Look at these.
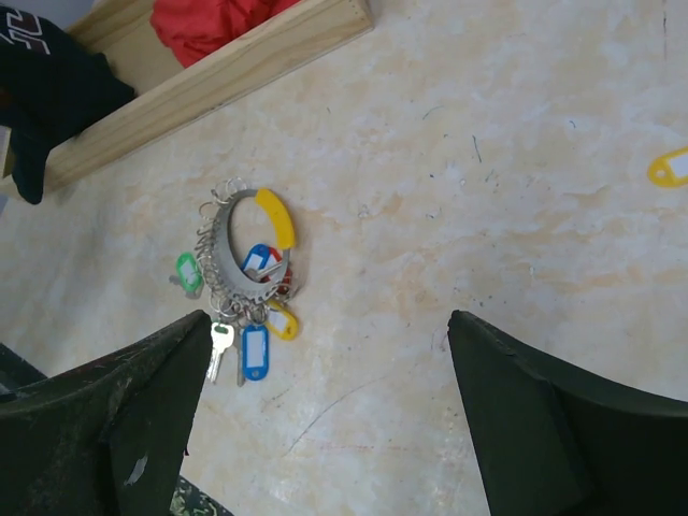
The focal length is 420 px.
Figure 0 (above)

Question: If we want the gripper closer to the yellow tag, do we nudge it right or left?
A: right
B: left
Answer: A

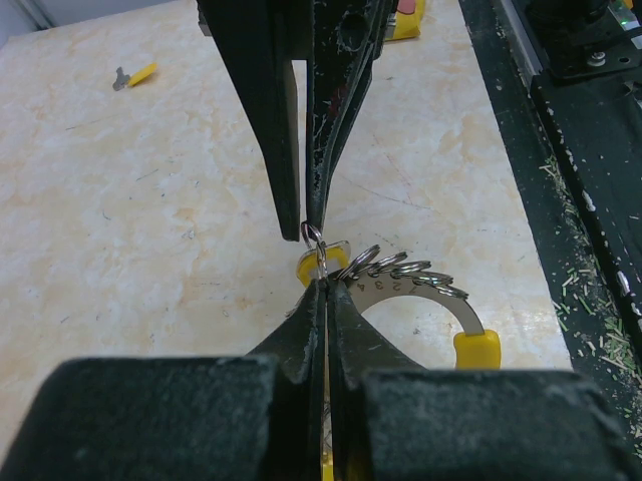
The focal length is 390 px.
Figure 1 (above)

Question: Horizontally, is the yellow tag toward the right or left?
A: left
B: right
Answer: B

